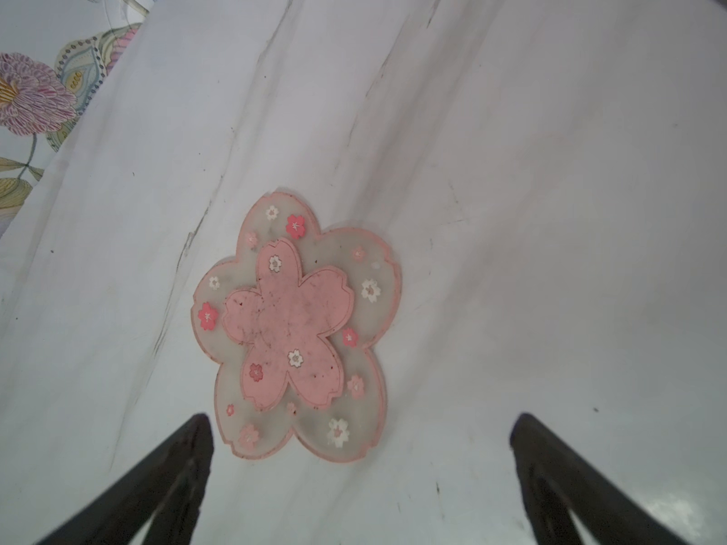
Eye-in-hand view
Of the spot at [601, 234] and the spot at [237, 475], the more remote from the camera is the spot at [237, 475].
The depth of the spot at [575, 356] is 13.0 centimeters.
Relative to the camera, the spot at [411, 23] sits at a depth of 16.6 centimeters.
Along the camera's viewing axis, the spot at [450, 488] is 14.8 centimeters out.
